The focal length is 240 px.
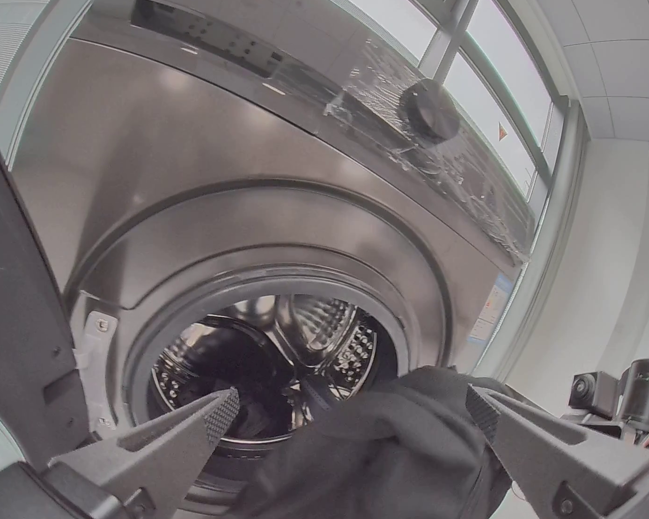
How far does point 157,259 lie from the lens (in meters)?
0.159

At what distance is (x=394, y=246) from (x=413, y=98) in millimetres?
133

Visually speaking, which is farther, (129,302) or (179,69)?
(129,302)

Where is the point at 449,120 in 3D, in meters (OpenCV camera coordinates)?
(0.109, -0.127, 0.184)

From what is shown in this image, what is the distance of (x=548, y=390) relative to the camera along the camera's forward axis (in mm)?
1396

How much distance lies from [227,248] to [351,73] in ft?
0.524

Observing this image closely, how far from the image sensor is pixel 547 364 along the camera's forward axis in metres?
1.481

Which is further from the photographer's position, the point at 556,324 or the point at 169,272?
the point at 556,324

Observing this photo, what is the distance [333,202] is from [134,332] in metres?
0.189

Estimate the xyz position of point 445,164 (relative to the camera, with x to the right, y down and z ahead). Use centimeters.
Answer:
(11.1, -9.0, 20.3)

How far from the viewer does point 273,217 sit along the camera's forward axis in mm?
182

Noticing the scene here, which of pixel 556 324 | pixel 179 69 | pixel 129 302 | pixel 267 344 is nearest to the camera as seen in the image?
pixel 179 69

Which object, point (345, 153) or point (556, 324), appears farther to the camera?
point (556, 324)

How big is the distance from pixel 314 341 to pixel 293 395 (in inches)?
5.81

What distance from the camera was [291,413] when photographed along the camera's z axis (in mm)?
486

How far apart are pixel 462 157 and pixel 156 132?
0.263 meters

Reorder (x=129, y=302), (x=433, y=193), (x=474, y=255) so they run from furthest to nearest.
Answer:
(x=474, y=255)
(x=433, y=193)
(x=129, y=302)

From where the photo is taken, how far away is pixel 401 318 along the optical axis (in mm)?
249

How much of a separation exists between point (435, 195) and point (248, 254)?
0.176 m

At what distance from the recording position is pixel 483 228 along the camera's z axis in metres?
0.251

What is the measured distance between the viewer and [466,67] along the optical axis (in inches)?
40.97

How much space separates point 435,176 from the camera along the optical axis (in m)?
0.205

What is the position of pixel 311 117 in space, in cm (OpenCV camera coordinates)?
(-1.1, -10.1, 16.0)
